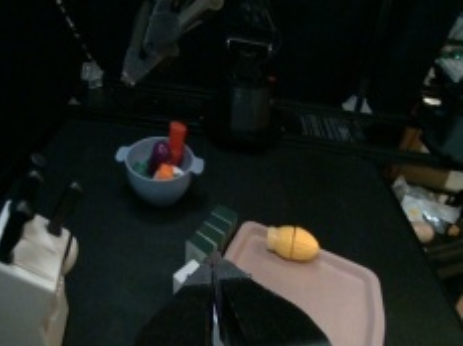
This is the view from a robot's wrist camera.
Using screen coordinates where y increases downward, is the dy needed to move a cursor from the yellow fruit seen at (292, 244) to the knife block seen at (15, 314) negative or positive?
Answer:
positive
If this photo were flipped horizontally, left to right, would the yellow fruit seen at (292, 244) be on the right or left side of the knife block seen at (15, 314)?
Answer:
left
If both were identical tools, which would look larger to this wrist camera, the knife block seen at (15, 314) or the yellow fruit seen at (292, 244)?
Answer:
the knife block
